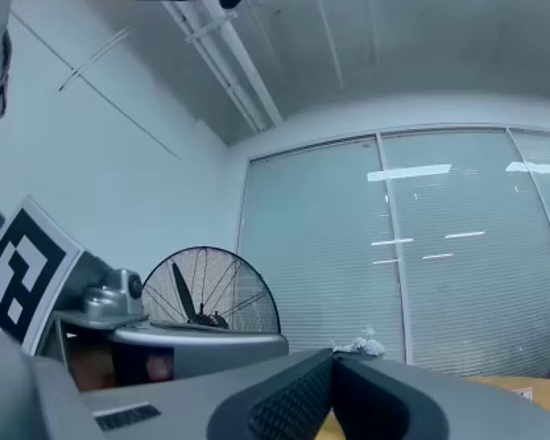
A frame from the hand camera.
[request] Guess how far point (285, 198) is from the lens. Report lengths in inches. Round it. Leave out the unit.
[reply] 60
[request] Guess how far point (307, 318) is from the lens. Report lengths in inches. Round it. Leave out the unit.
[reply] 43
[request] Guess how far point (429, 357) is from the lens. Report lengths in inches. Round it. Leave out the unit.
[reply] 26
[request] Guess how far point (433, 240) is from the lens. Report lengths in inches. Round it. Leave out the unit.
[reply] 36
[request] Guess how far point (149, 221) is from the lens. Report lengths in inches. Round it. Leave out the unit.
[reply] 49
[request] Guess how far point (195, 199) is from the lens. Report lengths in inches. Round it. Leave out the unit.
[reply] 64
